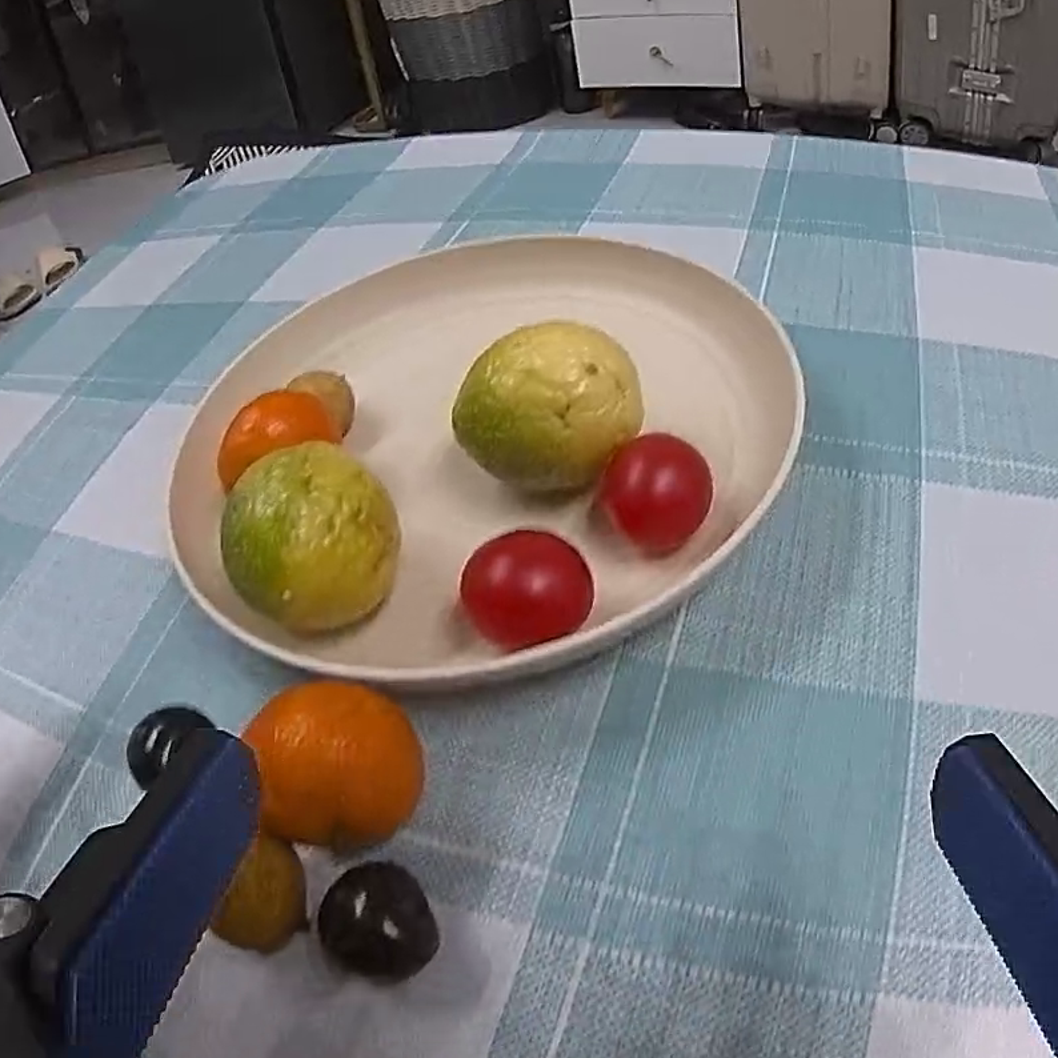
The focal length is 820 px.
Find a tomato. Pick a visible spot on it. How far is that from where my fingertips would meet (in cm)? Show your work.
Where the fingertips would meet: at (605, 744), depth ≈ 12.9 cm
Tomato: at (525, 585), depth ≈ 18.5 cm
Forward = object depth − fingertip depth = 18.5 − 12.9 = 5.6 cm
Right of the fingertips ≈ -1.8 cm
Down from the fingertips ≈ -2.1 cm
Total distance = √(forward² + right² + down²) = √(5.6² + (-1.8)² + (-2.1)²) = 6.2 cm
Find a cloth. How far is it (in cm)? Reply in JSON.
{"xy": [717, 1054], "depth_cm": 13.6}
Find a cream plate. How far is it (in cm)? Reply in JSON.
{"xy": [399, 332], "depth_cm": 30.5}
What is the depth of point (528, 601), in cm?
18.5
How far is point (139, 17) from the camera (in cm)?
159.4
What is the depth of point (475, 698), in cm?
20.1
